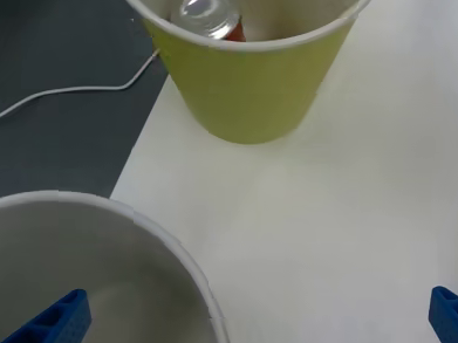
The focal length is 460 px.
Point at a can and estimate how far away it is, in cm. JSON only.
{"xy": [209, 14], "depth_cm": 37.1}
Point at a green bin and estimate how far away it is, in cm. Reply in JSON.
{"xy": [259, 93], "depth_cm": 37.5}
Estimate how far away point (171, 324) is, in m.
0.449
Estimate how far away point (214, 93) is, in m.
0.384
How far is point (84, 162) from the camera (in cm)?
133.3
